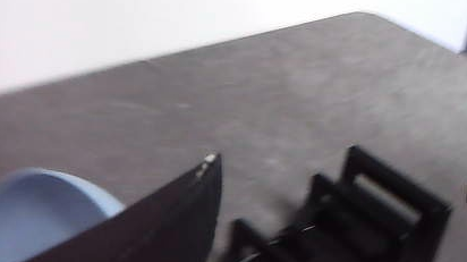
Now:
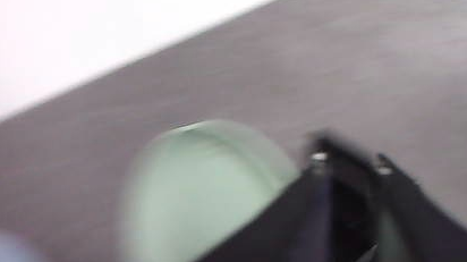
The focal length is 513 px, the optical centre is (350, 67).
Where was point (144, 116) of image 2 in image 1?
[149, 115]
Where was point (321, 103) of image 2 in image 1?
[332, 131]
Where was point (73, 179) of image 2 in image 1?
[70, 166]
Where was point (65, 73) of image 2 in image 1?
[70, 57]
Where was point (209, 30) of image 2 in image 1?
[216, 44]
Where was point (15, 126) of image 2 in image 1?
[6, 103]
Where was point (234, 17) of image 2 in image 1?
[242, 37]
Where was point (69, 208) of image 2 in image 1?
hidden
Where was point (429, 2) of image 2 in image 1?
[430, 57]
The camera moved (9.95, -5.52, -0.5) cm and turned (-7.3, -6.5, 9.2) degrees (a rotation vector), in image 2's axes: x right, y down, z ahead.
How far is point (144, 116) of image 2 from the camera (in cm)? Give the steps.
Same point in image 1: (149, 115)
Lens distortion: small
With the camera's turn undone = (149, 115) rotated by (7.3, 6.5, -9.2) degrees = (219, 75)
Shift in x = 219 − 144 = 75 px
Pixels from centre = 219 − 350 = -131 px
Depth = (focal length × move right − pixels from centre × move ahead) ÷ shift = (513 × 9.95 − (-131) × (-0.5)) ÷ 75 = (5104.35 − 65.5) ÷ 75 = 5038.85 ÷ 75 = 67.2 cm
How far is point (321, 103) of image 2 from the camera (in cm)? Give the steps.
Same point in image 1: (332, 131)
Lens distortion: small
With the camera's turn undone = (332, 131) rotated by (7.3, 6.5, -9.2) degrees = (395, 63)
Shift in x = 395 − 321 = 74 px
Pixels from centre = 395 − 350 = 45 px
Depth = (focal length × move right − pixels from centre × move ahead) ÷ shift = (513 × 9.95 − 45 × (-0.5)) ÷ 74 = (5104.35 − (-22.5)) ÷ 74 = 5126.85 ÷ 74 = 69.3 cm
